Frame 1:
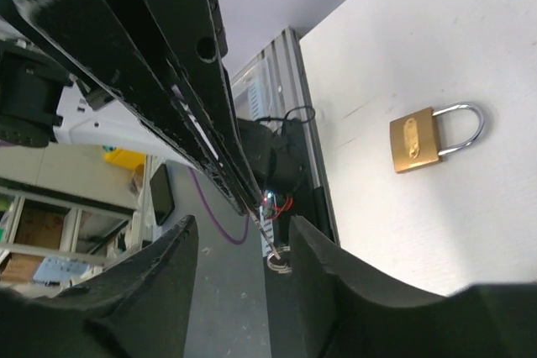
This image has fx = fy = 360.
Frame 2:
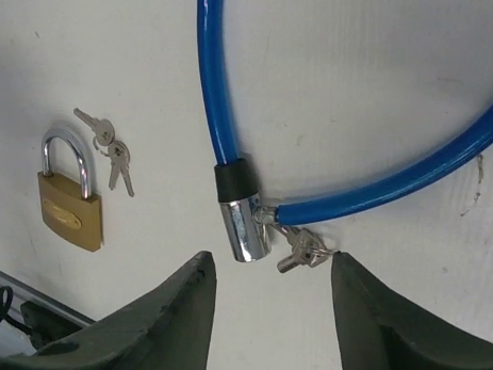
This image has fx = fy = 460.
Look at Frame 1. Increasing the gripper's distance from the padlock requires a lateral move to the left.
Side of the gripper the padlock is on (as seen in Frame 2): left
